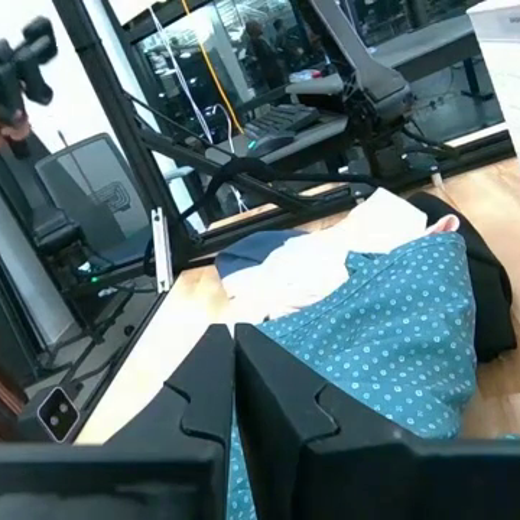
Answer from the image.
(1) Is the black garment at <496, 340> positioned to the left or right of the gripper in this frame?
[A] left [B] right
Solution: [B]
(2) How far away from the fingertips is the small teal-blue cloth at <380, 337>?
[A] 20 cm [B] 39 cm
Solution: [A]
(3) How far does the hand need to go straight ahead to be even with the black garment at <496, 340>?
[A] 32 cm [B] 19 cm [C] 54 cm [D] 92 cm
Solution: [B]
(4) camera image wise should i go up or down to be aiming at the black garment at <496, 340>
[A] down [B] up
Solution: [A]
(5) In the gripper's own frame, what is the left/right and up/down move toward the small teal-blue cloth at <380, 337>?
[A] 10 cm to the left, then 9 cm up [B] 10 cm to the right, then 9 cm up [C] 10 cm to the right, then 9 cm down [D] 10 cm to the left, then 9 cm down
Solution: [C]
